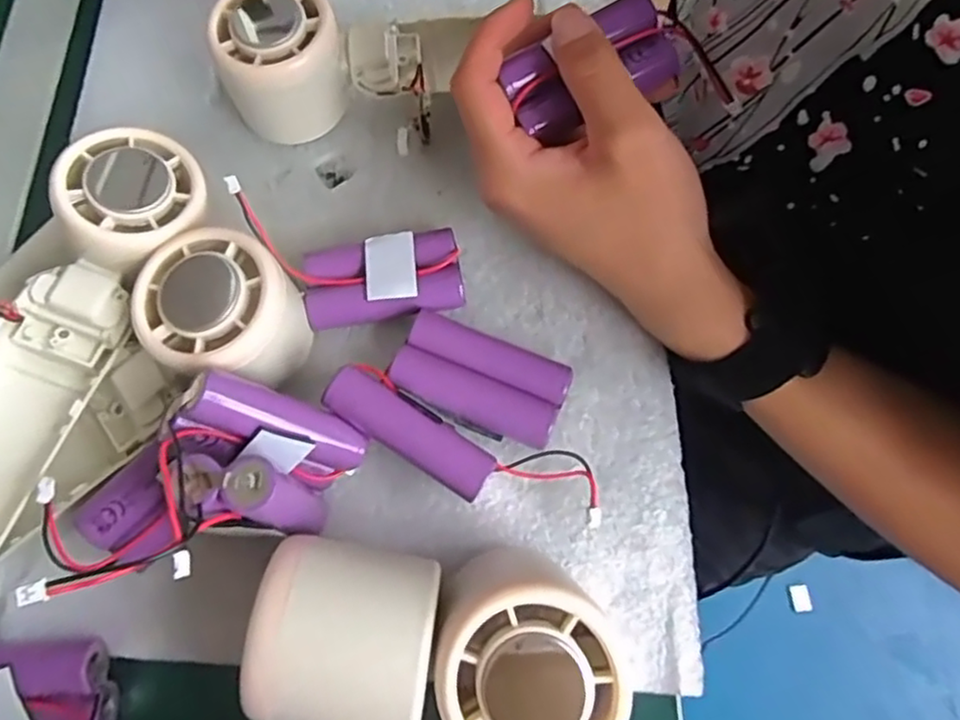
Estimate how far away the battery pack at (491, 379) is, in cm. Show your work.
Endpoints: (398, 351), (556, 418)
Physical size: about 6.8 cm
Apparent size = sqrt((556 - 398)^2 + (418 - 351)^2) = 172 px
Focal length: about 680 px
Distance = focal length * physical size / apparent size = 680 * 6.8 / 172 = 26.9 cm
